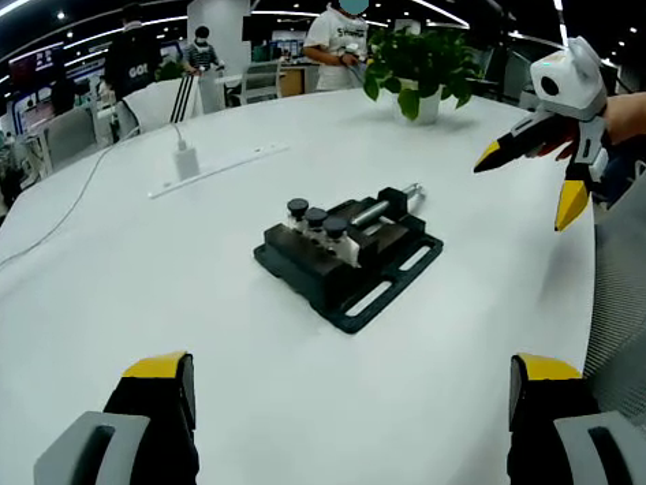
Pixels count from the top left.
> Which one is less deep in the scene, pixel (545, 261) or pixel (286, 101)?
Pixel (545, 261).
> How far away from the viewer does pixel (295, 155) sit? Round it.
52 cm.
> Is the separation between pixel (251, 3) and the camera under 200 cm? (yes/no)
No.
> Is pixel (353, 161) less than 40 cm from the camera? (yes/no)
No.
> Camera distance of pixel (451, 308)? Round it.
22 cm.
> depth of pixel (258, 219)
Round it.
34 cm.
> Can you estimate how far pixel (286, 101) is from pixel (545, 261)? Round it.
107 cm.
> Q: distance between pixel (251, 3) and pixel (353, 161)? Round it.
644 cm.
